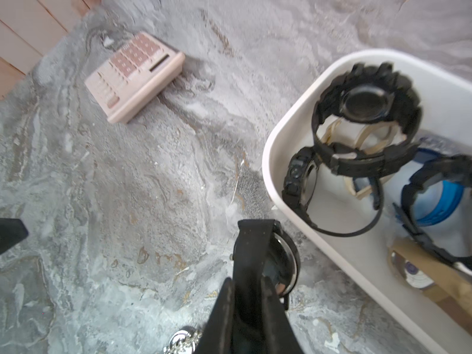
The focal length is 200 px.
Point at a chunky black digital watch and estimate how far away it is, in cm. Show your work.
Position in the image: (370, 95)
Edge pixels: (365, 66), (367, 177)
Size in pixels = √((367 − 365)² + (177 − 66)²) = 111 px
Real size ≈ 8.3 cm
Depth = focal length × real size / size in pixels = 200 × 8.3 / 111 = 15.0 cm
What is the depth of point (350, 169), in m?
0.14
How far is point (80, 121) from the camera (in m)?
0.29
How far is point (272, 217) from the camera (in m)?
0.21
